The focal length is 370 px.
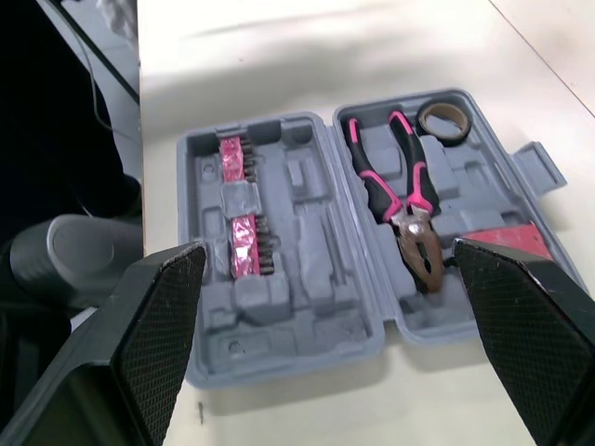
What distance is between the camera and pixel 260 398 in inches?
8.65

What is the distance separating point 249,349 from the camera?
22.1 centimetres

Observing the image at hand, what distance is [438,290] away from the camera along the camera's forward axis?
0.23 m

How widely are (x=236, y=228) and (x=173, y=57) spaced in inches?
9.79

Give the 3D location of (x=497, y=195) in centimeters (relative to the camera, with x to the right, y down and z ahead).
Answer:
(14.5, -2.2, 26.5)

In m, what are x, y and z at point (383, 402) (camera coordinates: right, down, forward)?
(0.049, 0.104, 0.214)

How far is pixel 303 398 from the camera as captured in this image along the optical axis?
0.22 meters

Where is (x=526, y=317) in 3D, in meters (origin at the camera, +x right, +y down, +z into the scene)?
(0.045, 0.018, 0.071)

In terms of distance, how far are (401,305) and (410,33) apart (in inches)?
12.39

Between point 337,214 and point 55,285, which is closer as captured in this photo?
point 337,214

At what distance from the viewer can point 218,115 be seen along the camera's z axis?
1.121 feet

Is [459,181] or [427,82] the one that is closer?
[459,181]

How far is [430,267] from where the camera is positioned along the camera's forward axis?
0.775 ft

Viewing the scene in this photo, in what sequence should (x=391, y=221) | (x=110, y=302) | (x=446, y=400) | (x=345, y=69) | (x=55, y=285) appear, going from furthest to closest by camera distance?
1. (x=345, y=69)
2. (x=55, y=285)
3. (x=391, y=221)
4. (x=446, y=400)
5. (x=110, y=302)

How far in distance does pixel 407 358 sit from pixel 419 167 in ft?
0.45

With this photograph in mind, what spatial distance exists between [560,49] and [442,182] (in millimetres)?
248

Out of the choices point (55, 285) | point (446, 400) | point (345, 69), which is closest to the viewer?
point (446, 400)

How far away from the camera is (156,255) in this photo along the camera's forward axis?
0.08 meters

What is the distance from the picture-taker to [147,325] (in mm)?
63

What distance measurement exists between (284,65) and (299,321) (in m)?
0.27

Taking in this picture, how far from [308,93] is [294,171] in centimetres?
10.8

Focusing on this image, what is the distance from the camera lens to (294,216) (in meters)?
0.27

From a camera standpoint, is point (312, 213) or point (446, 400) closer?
point (446, 400)
